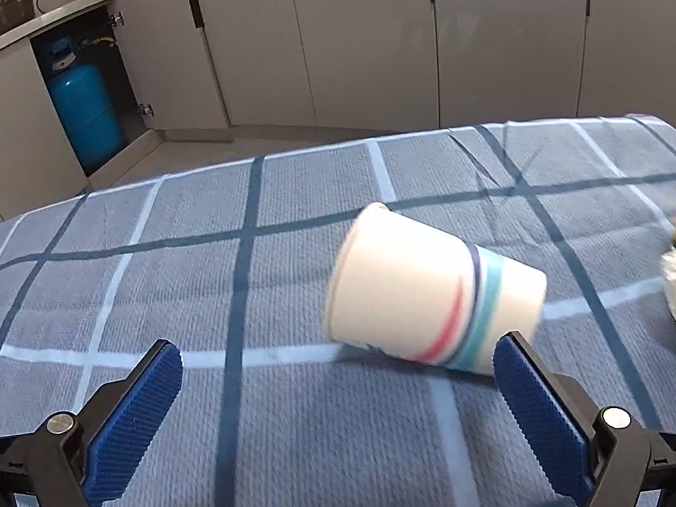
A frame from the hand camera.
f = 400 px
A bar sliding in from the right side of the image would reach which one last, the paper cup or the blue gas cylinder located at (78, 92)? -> The blue gas cylinder.
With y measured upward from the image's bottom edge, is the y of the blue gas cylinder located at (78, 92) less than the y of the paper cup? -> No.
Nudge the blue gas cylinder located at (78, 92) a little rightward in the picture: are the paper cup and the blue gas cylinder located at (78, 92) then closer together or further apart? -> Closer together.
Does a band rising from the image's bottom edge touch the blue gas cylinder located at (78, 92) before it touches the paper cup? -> No.
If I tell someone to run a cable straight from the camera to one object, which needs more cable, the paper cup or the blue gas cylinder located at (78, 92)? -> The blue gas cylinder.
